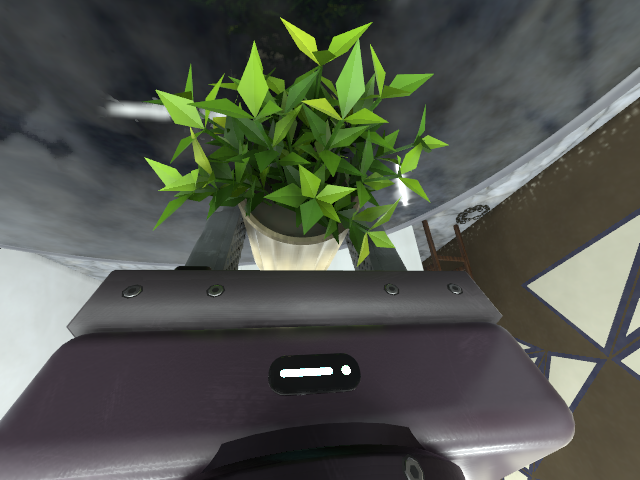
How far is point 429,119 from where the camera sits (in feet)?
0.495

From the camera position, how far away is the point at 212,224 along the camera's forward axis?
0.382ft

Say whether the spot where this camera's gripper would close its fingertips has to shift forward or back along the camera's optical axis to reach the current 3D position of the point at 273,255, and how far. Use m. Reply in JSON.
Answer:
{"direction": "back", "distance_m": 0.032}

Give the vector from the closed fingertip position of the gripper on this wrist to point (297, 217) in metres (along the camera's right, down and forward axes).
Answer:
(0.007, 0.014, -0.066)

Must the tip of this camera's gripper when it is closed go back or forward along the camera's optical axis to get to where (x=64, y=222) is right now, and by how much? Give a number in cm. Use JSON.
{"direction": "forward", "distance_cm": 6.1}

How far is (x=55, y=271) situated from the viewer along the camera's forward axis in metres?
2.022

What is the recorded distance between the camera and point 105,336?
0.181ft

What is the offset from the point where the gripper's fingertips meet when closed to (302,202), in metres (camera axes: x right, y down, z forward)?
(0.009, 0.009, -0.071)

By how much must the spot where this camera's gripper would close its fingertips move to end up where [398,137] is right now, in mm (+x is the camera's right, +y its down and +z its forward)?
(66, -44, 0)

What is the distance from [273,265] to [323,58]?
105 millimetres

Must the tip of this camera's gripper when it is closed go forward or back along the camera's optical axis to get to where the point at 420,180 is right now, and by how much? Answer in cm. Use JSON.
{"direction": "forward", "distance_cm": 4.2}

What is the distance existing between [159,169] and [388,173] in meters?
0.089

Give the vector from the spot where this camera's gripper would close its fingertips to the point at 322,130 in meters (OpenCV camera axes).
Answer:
(0.016, -0.014, -0.078)

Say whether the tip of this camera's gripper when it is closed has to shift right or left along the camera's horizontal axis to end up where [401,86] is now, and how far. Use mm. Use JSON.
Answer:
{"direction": "right", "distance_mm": 41}

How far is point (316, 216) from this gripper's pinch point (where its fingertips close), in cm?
8.0

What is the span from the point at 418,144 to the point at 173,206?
0.087 meters

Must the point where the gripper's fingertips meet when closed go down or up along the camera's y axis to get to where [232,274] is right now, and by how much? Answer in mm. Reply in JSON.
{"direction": "down", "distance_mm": 32}

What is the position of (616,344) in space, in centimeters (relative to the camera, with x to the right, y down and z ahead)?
(128.3, 45.2, 109.1)

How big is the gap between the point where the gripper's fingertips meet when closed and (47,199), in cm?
19.6

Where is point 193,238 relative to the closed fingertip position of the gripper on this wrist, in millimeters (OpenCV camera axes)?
(-119, 21, 106)
